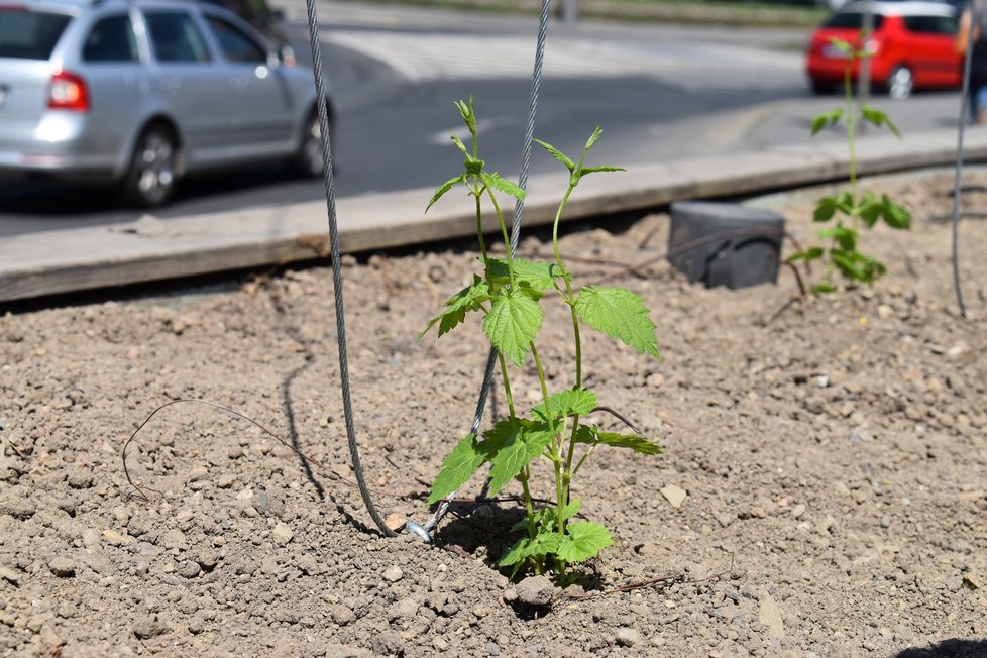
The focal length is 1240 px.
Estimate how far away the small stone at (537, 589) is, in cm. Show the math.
Endpoints: (515, 590), (559, 590)
True span ≈ 11.7 cm
Span in pixels = 559 − 515 = 44 px
Distance = focal length × true span ÷ span in pixels = 1240 × 11.7 ÷ 44 = 329.7 cm
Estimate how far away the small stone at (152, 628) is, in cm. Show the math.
Endpoints: (132, 632), (165, 621)
True span ≈ 8.6 cm
Span in pixels = √((165 − 132)² + (632 − 621)²) = 35 px
Distance = focal length × true span ÷ span in pixels = 1240 × 8.6 ÷ 35 = 304.7 cm
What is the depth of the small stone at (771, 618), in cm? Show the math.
Endpoints: (764, 590), (774, 638)
True span ≈ 13.5 cm
Span in pixels = √((774 − 764)² + (638 − 590)²) = 49 px
Distance = focal length × true span ÷ span in pixels = 1240 × 13.5 ÷ 49 = 341.6 cm
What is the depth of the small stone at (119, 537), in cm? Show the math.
Endpoints: (101, 533), (131, 543)
True span ≈ 8.8 cm
Span in pixels = √((131 − 101)² + (543 − 533)²) = 32 px
Distance = focal length × true span ÷ span in pixels = 1240 × 8.8 ÷ 32 = 341.0 cm
